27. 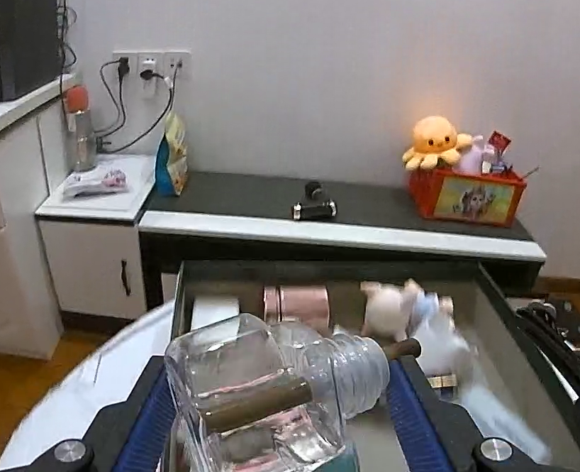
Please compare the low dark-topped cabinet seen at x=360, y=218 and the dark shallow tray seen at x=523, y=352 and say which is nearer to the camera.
The dark shallow tray.
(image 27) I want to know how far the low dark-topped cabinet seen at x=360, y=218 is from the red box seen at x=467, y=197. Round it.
0.3 m.
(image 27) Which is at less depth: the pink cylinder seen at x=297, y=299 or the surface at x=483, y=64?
The pink cylinder seen at x=297, y=299.
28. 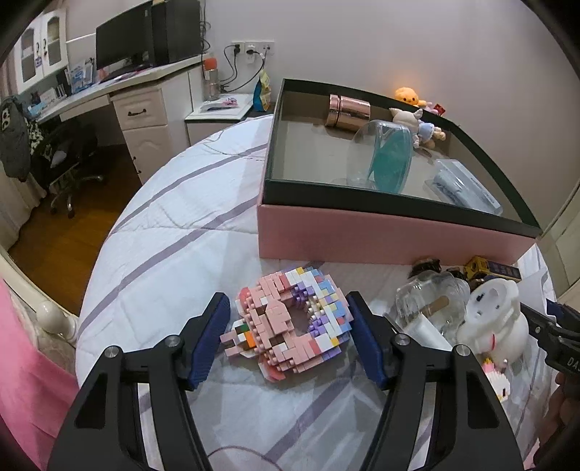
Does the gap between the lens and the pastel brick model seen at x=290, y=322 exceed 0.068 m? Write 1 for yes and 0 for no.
1
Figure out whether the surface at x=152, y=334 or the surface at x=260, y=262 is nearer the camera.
The surface at x=152, y=334.
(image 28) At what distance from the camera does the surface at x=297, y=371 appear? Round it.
0.1 m.
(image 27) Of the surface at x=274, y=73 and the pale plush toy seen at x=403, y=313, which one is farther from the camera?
The surface at x=274, y=73.
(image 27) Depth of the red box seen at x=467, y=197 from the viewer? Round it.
1.2 m.
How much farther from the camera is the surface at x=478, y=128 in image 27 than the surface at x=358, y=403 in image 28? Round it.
1.3 m.
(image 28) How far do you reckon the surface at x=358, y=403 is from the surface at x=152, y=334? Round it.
0.1 m.
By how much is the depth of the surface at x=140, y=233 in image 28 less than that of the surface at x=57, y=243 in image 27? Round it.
1.0 m.
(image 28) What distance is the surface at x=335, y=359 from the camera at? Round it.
0.1 m.
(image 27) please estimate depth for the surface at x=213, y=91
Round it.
1.3 m.
